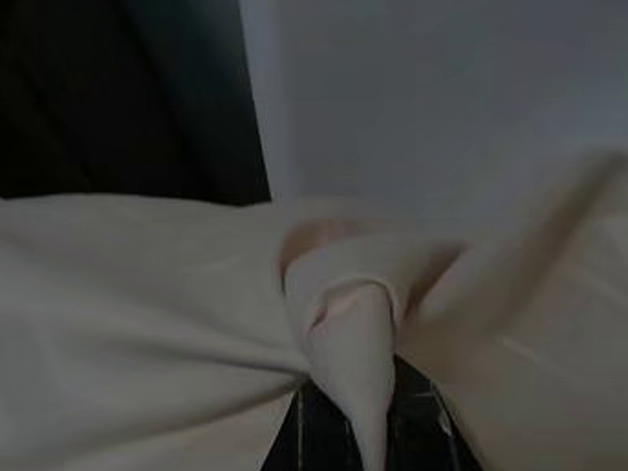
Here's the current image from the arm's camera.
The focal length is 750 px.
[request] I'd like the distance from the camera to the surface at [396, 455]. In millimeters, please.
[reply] 81 millimeters.
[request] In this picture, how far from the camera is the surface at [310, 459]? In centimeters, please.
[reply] 8.3 centimeters.
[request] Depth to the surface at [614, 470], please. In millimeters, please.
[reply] 114 millimeters.
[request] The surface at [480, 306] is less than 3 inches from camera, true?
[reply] Nope.
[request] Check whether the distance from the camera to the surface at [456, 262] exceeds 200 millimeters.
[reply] Nope.
